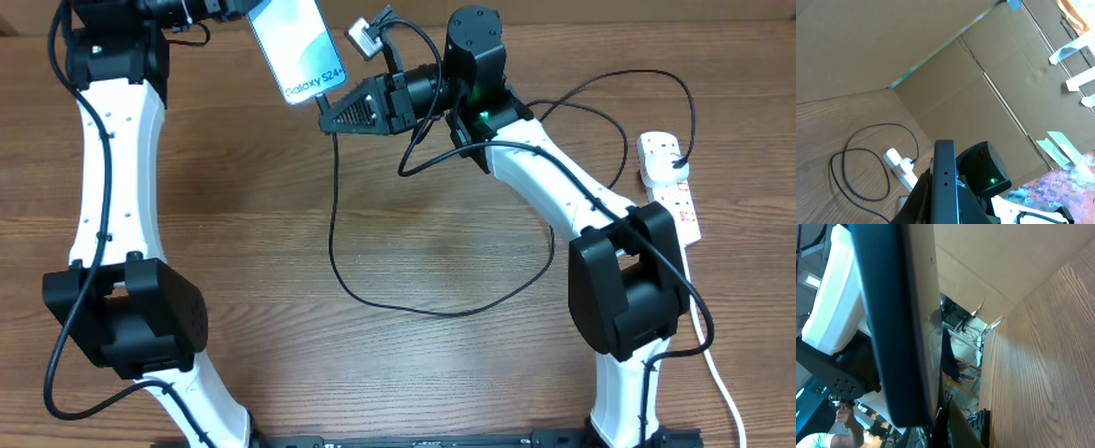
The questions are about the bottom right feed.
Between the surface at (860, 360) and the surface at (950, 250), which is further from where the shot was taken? the surface at (950, 250)
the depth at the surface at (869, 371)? 32.1 centimetres
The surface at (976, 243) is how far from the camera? 76.0 centimetres
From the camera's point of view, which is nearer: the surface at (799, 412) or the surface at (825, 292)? the surface at (825, 292)
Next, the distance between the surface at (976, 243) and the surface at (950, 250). 10.2 centimetres
